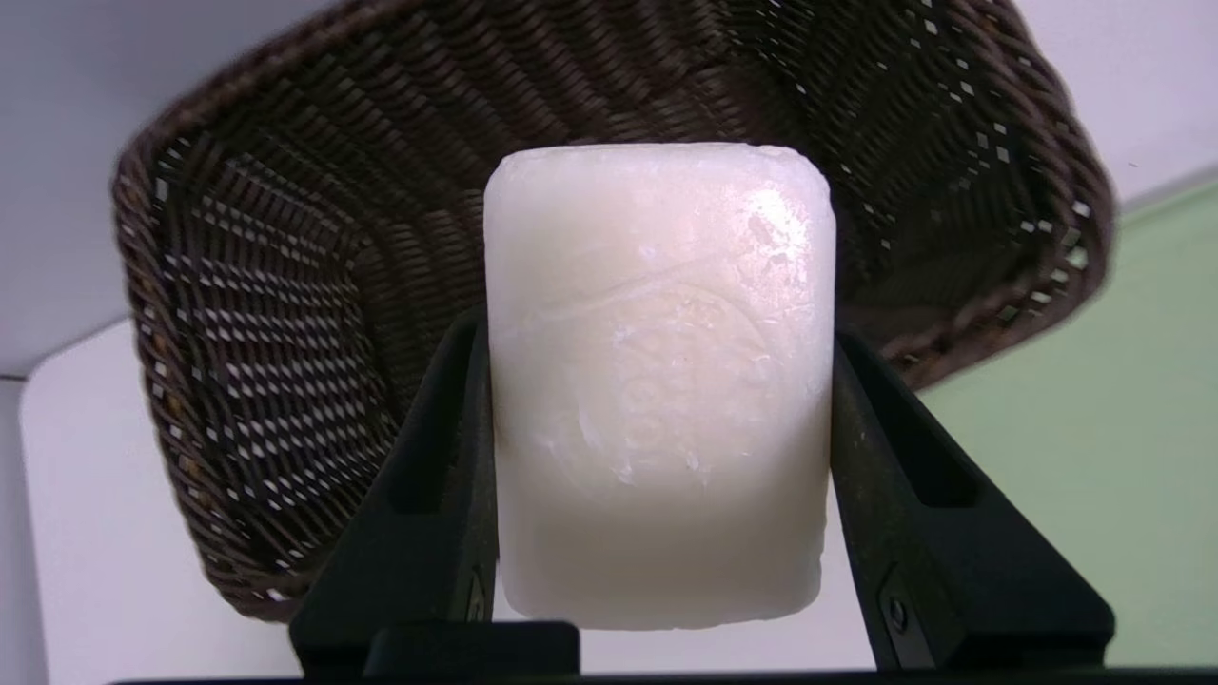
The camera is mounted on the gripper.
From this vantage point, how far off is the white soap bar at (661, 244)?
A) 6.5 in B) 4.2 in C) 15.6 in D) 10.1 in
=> B
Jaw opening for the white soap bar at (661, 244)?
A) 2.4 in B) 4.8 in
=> A
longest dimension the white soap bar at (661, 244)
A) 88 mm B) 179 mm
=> A
